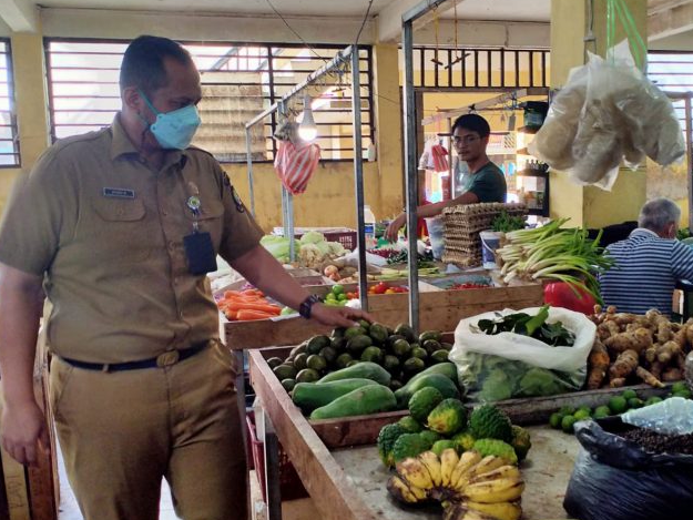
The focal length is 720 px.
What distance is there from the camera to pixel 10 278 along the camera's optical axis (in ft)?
7.16

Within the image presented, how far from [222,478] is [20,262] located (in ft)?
3.07

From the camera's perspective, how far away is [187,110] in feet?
7.59

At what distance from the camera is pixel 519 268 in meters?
4.44

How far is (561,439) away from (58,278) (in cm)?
160

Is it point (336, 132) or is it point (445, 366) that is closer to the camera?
point (445, 366)

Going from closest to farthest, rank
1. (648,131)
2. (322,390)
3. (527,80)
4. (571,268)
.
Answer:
(322,390), (648,131), (571,268), (527,80)

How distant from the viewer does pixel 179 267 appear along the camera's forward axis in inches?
92.5

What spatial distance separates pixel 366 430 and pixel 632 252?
2916mm

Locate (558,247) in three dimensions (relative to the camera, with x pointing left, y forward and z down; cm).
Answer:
(-132, 441, -8)

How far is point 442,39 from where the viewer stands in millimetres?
11951

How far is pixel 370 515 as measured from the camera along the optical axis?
148 cm

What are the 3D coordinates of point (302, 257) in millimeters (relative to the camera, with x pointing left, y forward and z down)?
(398, 6473, -19)

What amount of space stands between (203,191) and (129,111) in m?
0.37

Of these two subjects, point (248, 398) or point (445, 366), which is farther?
point (248, 398)

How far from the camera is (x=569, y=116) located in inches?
121

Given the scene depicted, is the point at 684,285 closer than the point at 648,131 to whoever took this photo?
No

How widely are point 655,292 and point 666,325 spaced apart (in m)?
1.82

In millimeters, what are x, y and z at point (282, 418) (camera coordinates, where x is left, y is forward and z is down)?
(211, 2349, 521)

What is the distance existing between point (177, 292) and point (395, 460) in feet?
3.12

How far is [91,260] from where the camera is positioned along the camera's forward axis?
7.32 ft

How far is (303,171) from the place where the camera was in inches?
234

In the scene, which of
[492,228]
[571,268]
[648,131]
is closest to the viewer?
[648,131]
